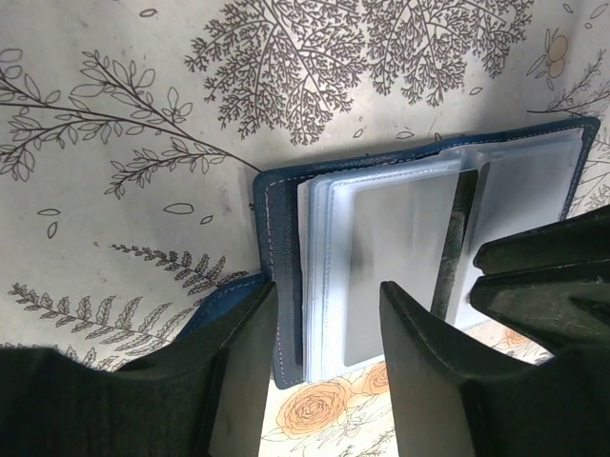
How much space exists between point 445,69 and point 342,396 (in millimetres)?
161

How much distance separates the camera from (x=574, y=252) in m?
0.15

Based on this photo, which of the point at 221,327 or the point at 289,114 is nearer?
the point at 221,327

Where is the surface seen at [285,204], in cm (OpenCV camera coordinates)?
(-0.6, -0.8, 13.4)

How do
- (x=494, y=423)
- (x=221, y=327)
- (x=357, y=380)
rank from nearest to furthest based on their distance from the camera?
(x=494, y=423)
(x=221, y=327)
(x=357, y=380)

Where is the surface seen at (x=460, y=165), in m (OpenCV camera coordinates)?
(0.058, -0.024, 0.149)

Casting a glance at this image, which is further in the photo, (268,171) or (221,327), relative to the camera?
(268,171)

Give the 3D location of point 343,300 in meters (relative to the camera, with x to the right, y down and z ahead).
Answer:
(0.015, 0.028, 0.157)

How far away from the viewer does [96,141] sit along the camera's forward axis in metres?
0.11

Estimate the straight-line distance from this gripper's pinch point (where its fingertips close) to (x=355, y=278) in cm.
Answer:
1.2

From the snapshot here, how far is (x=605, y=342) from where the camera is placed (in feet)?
0.43

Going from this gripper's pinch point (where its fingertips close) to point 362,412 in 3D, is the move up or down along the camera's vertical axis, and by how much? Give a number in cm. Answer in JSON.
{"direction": "down", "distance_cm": 8.2}

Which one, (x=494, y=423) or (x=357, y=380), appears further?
(x=357, y=380)

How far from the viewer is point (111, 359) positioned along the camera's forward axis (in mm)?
146

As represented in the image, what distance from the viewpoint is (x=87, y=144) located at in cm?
11.1

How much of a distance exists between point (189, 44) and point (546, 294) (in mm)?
136

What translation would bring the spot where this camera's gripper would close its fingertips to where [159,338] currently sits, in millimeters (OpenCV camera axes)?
(-61, 19, 0)

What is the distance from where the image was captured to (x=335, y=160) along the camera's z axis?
0.14 m

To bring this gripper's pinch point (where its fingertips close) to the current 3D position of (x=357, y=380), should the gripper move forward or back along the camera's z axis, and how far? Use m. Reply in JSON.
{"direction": "forward", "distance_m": 0.058}

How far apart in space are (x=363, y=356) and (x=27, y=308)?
126mm

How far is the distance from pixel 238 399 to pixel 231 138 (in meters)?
0.07

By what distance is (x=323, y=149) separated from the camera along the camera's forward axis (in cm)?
13.8

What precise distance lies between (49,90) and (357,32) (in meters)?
0.08

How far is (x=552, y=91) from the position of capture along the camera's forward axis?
0.16 m

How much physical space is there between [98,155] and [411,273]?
0.12 m

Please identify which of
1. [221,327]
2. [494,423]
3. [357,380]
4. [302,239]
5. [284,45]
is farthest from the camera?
[357,380]

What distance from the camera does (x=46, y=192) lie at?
11.4 cm
